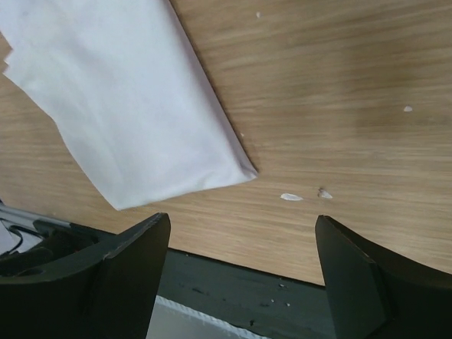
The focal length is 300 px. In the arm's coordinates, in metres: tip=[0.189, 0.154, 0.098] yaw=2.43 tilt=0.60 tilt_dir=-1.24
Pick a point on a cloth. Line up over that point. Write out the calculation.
Cloth: at (111, 67)
Where the gripper would land: (304, 151)
Offset right in the picture ≈ -0.166 m
Offset up in the picture ≈ 0.041 m
Picture right, in the arm's axes = (cos(yaw), sin(yaw)) = (cos(2.43), sin(2.43)) = (-0.757, 0.653)
Picture up, in the arm's axes = (-sin(yaw), cos(yaw)) = (-0.653, -0.757)
Move = offset right × picture right + offset up × picture up = -0.166 × (-0.757, 0.653) + 0.041 × (-0.653, -0.757) = (0.099, -0.139) m
Target = tip + move = (0.189, 0.154) + (0.099, -0.139) = (0.288, 0.015) m
Length of the move = √(0.099² + (-0.139)²) = 0.171 m
Lined up already (within 0.02 m)? 0.171 ≥ 0.02, so no
